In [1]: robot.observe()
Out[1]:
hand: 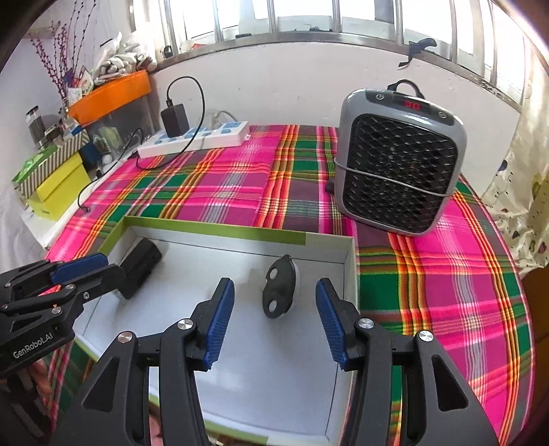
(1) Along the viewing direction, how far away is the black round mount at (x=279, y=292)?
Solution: 14.1 cm
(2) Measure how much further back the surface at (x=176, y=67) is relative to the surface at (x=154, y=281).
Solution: 22.0 cm
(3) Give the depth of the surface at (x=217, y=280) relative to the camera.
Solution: 17.5 cm
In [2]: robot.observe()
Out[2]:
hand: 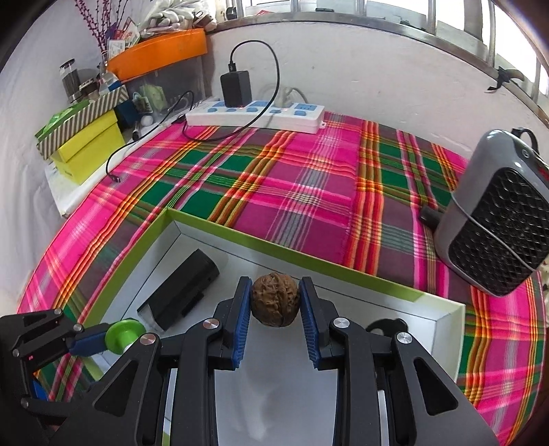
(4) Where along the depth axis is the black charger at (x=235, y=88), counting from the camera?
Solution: 29.3 cm
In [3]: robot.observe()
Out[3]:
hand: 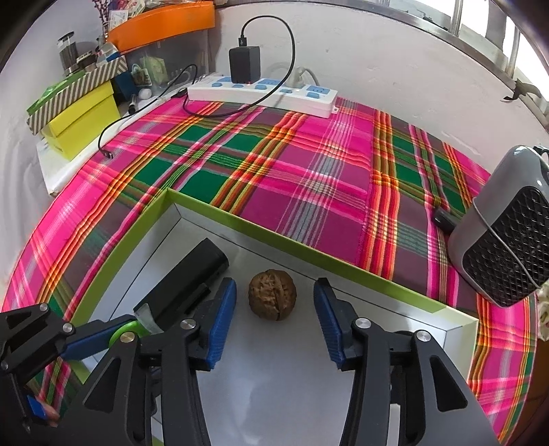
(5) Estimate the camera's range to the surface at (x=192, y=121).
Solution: 25.9 cm
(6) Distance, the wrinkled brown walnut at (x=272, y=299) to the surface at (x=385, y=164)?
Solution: 20.2 cm
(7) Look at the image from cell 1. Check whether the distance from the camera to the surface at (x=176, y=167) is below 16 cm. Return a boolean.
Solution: false
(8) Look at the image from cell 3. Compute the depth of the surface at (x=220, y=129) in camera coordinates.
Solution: 24.2 cm
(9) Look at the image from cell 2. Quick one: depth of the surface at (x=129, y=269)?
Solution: 13.5 cm
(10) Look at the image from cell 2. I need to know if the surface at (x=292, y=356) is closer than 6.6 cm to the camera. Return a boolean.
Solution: false
